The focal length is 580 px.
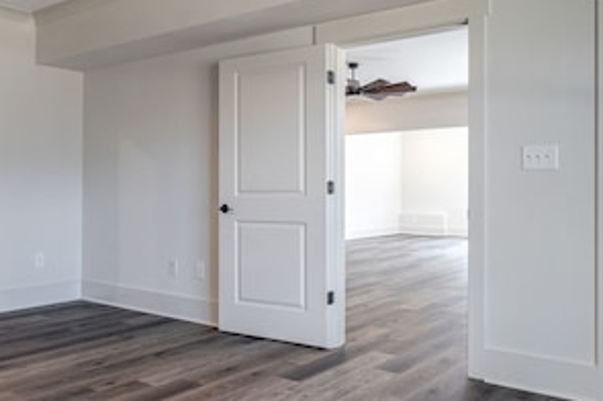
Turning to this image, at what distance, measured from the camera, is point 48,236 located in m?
5.34

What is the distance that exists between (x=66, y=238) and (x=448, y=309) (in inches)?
144

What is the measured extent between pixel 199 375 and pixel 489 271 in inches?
70.3

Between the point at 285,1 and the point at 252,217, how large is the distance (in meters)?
1.59

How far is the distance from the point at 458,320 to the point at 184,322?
2.26 meters

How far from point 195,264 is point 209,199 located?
566mm

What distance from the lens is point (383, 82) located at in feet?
23.5

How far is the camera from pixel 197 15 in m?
3.93

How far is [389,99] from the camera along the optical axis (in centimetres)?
927

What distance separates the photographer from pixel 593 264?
3.13m

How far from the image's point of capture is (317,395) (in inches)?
124

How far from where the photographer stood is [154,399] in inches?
118

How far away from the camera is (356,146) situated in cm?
1226

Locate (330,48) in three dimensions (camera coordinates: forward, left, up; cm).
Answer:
(397, -18, 105)

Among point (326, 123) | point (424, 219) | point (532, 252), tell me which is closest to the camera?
point (532, 252)

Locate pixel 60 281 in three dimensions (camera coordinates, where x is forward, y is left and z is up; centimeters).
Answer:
(542, 234, -77)

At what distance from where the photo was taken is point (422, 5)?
3544 millimetres

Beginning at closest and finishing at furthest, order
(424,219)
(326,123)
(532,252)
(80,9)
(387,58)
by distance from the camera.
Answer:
(532,252)
(326,123)
(80,9)
(387,58)
(424,219)

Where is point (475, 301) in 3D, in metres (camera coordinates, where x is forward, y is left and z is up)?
(3.45, -0.98, -0.58)

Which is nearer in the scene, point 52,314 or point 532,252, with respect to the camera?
point 532,252

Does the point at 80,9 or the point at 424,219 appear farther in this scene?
the point at 424,219

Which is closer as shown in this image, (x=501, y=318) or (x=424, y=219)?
(x=501, y=318)

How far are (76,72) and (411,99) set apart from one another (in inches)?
208
